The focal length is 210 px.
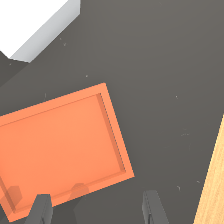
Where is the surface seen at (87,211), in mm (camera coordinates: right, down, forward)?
(-27, 107, 225)

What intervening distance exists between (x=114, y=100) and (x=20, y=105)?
8.9 centimetres

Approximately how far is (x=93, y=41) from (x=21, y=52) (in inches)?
2.96

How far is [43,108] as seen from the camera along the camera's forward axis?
0.187 m

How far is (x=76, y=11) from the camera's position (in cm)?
16.7

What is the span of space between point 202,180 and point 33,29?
0.749 ft

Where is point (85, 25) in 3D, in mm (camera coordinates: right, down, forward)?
(-24, -79, 189)

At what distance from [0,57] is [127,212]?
203 millimetres

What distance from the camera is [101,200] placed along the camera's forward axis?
0.738ft

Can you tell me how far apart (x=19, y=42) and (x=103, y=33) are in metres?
0.088

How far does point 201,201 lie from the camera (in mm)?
1262

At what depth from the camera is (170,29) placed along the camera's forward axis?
203 mm

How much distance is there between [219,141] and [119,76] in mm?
1188

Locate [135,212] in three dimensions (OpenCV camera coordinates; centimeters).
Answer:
(2.6, 11.2, 23.5)

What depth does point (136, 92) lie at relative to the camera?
0.209 m

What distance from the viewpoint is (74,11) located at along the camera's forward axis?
0.164 meters

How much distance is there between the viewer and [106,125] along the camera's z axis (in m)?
0.207

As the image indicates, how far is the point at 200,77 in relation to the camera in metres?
0.217
